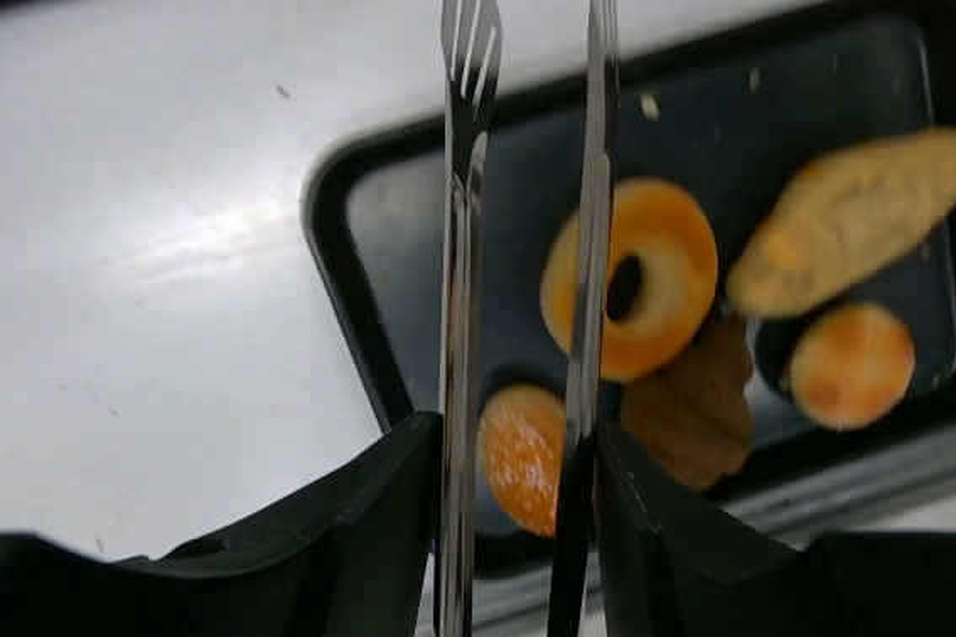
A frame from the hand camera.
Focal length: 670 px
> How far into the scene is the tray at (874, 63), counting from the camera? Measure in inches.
13.3
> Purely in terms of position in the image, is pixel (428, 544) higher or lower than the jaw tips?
lower
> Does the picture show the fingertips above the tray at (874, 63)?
no
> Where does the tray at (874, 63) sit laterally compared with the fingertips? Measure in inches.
6.9 right
